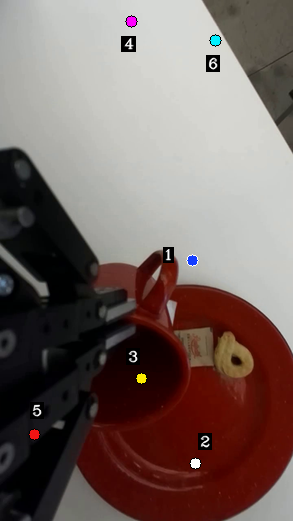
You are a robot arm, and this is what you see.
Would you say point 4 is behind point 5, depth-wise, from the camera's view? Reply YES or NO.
YES
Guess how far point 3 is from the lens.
About 22.0 cm
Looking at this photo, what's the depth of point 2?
About 33.7 cm
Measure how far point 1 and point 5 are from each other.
About 28.2 cm
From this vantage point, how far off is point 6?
About 35.2 cm
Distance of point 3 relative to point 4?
About 39.2 cm
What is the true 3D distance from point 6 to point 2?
About 48.9 cm
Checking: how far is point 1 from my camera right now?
About 34.7 cm
